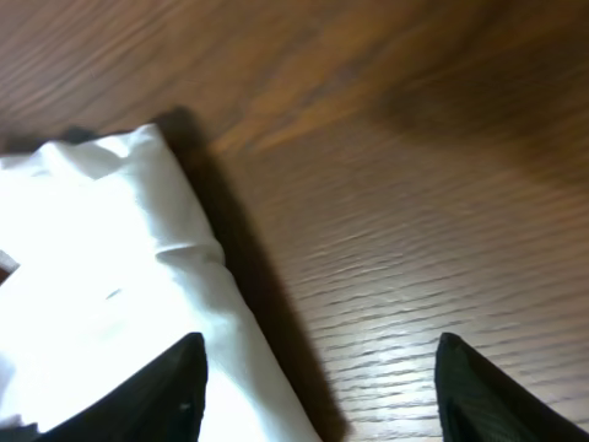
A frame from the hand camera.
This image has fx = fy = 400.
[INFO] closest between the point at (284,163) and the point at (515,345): The point at (515,345)
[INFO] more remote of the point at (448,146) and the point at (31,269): The point at (31,269)
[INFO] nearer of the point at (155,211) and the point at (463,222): The point at (463,222)
